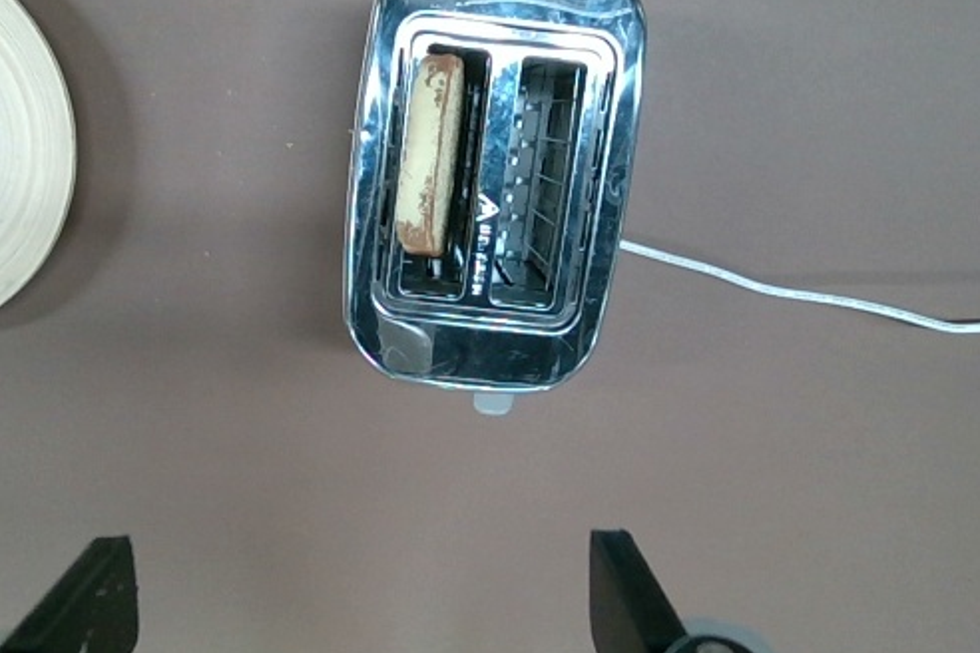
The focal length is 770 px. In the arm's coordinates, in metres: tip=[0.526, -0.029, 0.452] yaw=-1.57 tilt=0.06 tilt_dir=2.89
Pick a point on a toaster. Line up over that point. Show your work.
Toaster: at (504, 48)
Spot straight below the gripper: (399, 282)
Gap right in the image ≈ 0.059 m
Gap up in the image ≈ 0.129 m
Image right, in the arm's axes = (cos(yaw), sin(yaw)) = (cos(-1.57), sin(-1.57)) = (0.001, -1.000)
Image up, in the arm's axes = (-sin(yaw), cos(yaw)) = (1.000, 0.001)
Move = gap right * image right + gap up * image up = 0.059 * (0.001, -1.000) + 0.129 * (1.000, 0.001) = (0.129, -0.059) m
Goal = tip + move = (0.526, -0.029) + (0.129, -0.059) = (0.655, -0.088) m
Distance to move = sqrt(0.129^2 + (-0.059)^2) = 0.142 m
Lined up to begin with (within 0.02 m)? 0.142 >= 0.02, so no
